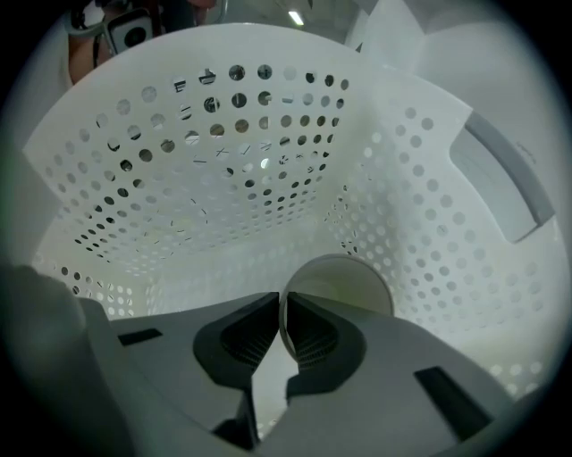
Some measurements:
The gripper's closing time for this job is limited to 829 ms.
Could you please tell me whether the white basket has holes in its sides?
Yes, its sides are covered with small holes.
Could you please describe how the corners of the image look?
Dark, with heavy vignetting.
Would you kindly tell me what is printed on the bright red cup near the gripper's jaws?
The cup is white, not red.
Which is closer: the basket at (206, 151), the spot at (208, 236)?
the basket at (206, 151)
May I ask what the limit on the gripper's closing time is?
829 ms
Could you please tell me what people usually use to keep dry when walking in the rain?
An umbrella or a raincoat.
